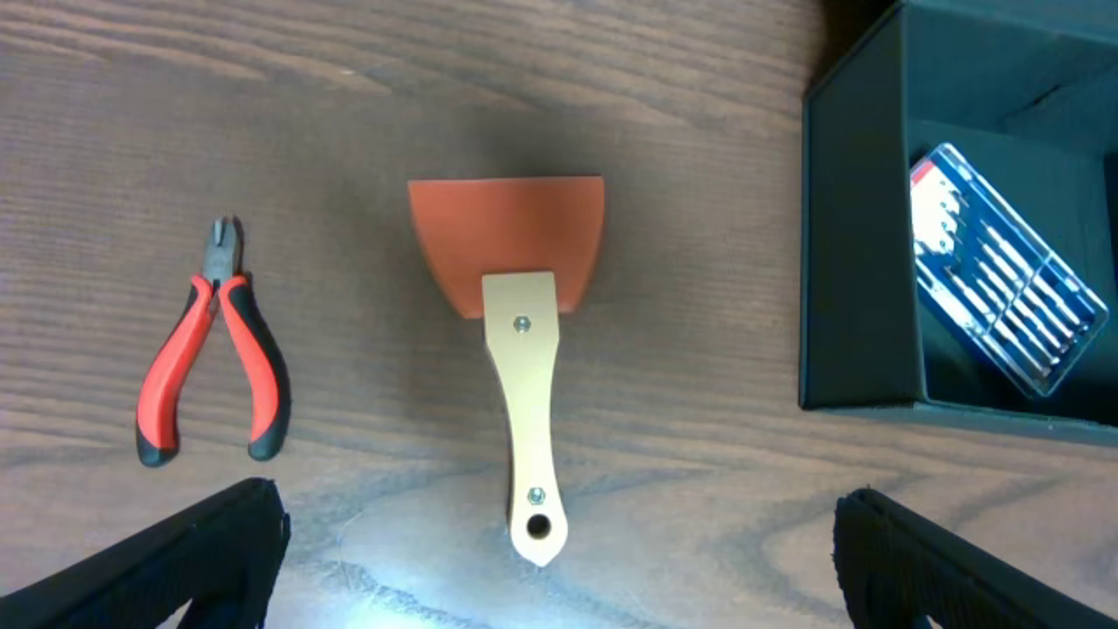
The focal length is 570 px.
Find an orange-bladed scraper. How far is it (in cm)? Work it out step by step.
Pixel: (510, 229)
Edge pixels: (506, 180), (516, 547)
Apparent size = √((516 − 506)² + (547 − 180)²) = 367 px
True size ≈ 17.0 cm
Distance from the camera = focal length × true size / apparent size = 570 × 17.0 / 367 = 26.4 cm
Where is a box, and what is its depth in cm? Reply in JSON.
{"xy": [984, 76], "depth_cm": 28.9}
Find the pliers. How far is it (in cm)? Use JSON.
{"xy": [222, 282], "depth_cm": 24.9}
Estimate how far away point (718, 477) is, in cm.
27.4
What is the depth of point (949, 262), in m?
0.308
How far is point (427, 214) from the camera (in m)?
0.271
